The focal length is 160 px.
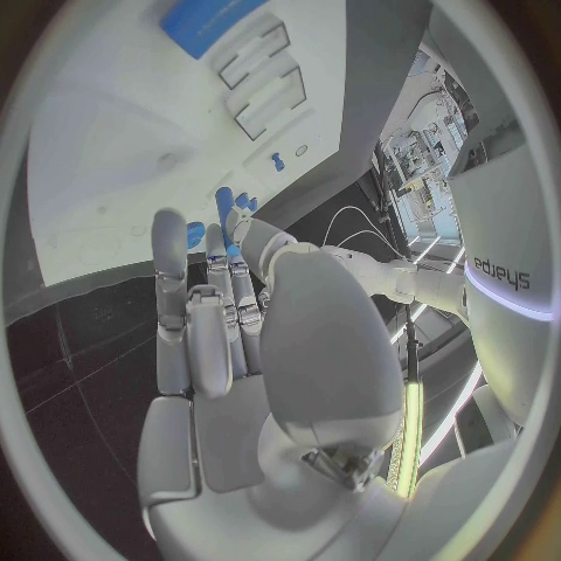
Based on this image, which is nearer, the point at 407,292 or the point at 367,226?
the point at 407,292

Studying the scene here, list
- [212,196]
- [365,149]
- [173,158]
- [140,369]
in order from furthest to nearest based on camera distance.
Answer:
[140,369]
[365,149]
[212,196]
[173,158]

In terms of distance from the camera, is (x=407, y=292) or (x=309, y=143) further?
(x=407, y=292)

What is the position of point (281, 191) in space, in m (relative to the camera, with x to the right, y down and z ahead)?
(0.014, -0.165, 0.343)

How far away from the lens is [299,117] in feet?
0.510

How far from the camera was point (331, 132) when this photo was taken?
214 millimetres

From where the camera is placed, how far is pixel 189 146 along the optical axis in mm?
121

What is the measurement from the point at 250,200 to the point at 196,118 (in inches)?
7.30

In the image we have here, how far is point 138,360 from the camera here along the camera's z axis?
1.611 ft

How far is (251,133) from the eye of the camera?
0.130 metres

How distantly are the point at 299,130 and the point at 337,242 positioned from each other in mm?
602

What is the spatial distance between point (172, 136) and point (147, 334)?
71.9cm

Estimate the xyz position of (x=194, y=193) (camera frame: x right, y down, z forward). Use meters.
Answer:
(-0.109, -0.095, 0.187)

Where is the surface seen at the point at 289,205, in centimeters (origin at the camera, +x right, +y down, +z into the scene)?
(4.4, -18.8, 47.2)

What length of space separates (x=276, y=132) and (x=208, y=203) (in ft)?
0.446

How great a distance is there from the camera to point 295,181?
0.334 meters

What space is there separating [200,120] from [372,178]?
32.64 inches

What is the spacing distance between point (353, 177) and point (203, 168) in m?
0.590

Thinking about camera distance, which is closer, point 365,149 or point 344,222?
point 365,149

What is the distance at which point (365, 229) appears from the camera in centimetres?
67.1

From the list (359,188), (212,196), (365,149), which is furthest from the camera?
(359,188)

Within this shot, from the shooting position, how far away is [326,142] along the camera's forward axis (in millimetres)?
235

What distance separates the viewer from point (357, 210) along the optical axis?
0.673 meters
